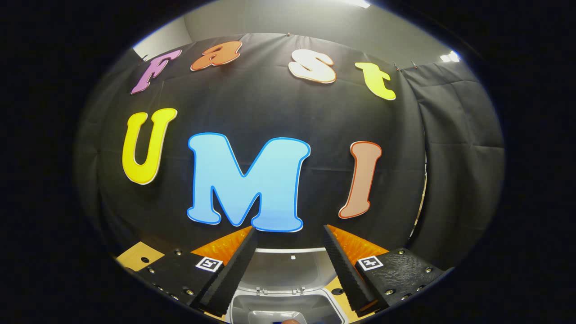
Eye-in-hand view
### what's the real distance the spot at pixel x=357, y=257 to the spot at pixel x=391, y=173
20.9 inches

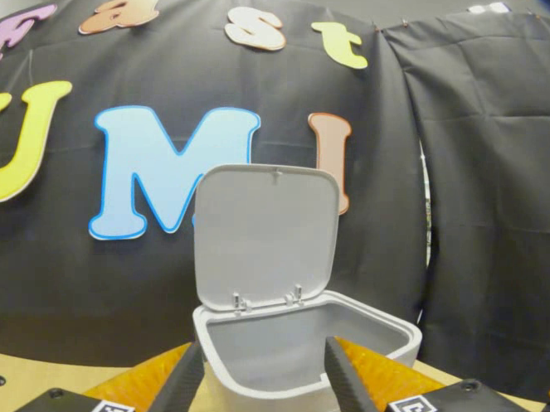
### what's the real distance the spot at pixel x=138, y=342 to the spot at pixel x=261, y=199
19.2 inches

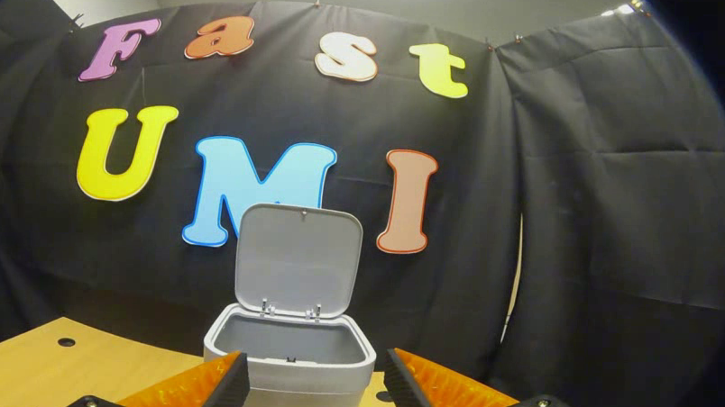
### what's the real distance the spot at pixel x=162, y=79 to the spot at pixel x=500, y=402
37.6 inches

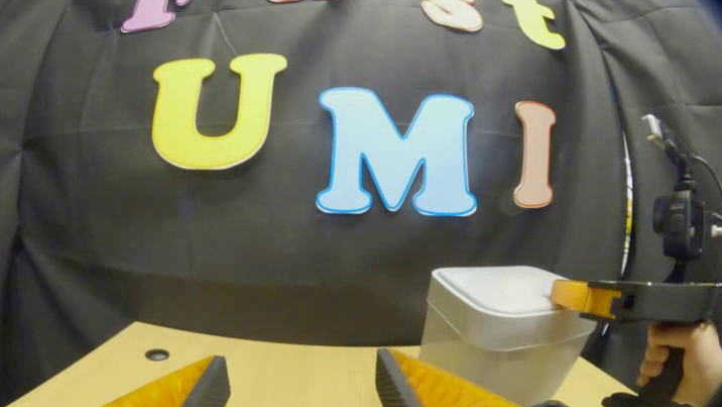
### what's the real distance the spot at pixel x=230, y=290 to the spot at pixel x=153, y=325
7.4 inches

